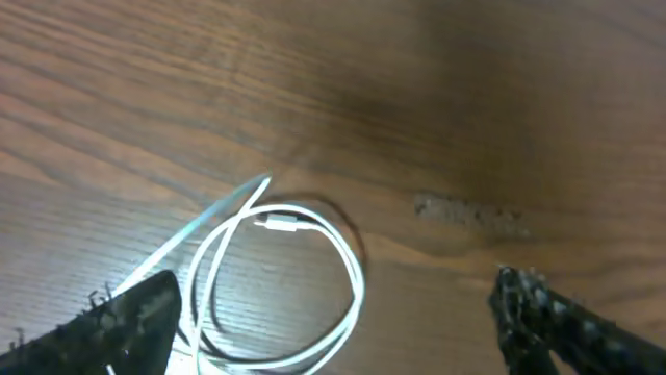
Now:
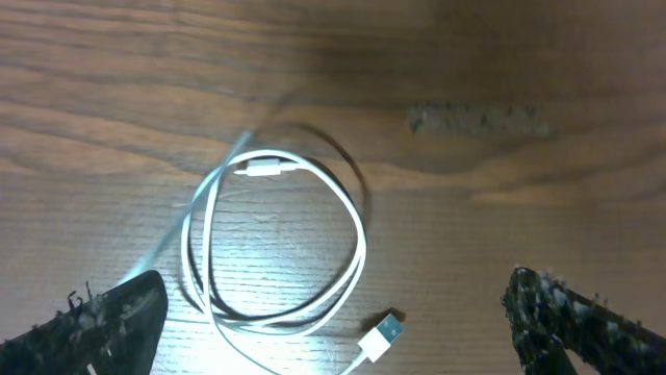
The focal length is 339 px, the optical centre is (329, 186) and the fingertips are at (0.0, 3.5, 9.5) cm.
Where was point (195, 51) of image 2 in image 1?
[241, 108]
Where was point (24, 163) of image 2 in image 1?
[53, 174]
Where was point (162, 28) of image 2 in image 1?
[217, 82]
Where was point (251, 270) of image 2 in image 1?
[246, 314]
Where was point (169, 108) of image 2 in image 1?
[205, 153]
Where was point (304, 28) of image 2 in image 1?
[341, 109]
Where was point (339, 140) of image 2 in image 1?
[349, 209]
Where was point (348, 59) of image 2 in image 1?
[372, 142]
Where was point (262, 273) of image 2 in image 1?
[256, 319]
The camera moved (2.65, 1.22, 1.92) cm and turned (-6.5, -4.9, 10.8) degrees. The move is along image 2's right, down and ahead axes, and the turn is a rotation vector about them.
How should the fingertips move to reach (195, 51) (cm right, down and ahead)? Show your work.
In image 1: (241, 108)
Lens distortion: small
Without the rotation = (241, 108) rotated by (6.5, 4.9, -10.8) degrees = (252, 84)
Shift in x = 252 - 195 = 57 px
Pixels from centre = 252 - 329 = -77 px
Depth = (focal length * move right - pixels from centre * move ahead) / shift = (339 * 2.65 - (-77) * 1.92) / 57 = (898.35 - (-147.84)) / 57 = 1046.19 / 57 = 18.4 cm
Right of the camera = (x - centre x) * depth / focal length = (195 - 329) * 18.4 / 339 = -7.3 cm
Down from the camera = (y - centre y) * depth / focal length = (51 - 186) * 18.4 / 339 = -7.3 cm
From the fingertips = (right, down, depth) - fingertips = (-7.3, -7.3, 18.4) - (0.0, 3.5, 9.5) = (-7.3, -10.8, 8.9) cm
If I closed now, would that point be between the fingertips? no
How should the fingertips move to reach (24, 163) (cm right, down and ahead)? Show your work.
In image 1: (53, 174)
Lens distortion: small
Without the rotation = (53, 174) rotated by (6.5, 4.9, -10.8) degrees = (97, 184)
Shift in x = 97 - 24 = 73 px
Pixels from centre = 97 - 329 = -232 px
Depth = (focal length * move right - pixels from centre * move ahead) / shift = (339 * 2.65 - (-232) * 1.92) / 73 = (898.35 - (-445.44)) / 73 = 1343.79 / 73 = 18.4 cm
Right of the camera ≈ -16.8 cm
Down from the camera ≈ -1.3 cm
From the fingertips = (right, down, depth) - fingertips = (-16.8, -1.3, 18.4) - (0.0, 3.5, 9.5) = (-16.8, -4.8, 8.9) cm
If I closed now, would that point be between the fingertips? no
